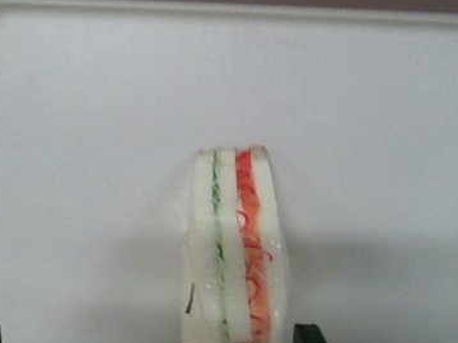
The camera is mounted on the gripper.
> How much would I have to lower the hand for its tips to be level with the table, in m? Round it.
0.18 m
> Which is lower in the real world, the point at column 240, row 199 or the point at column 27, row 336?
the point at column 27, row 336
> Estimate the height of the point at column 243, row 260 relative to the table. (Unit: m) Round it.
0.06 m
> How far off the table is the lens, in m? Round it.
0.34 m
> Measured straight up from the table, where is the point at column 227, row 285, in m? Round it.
0.07 m
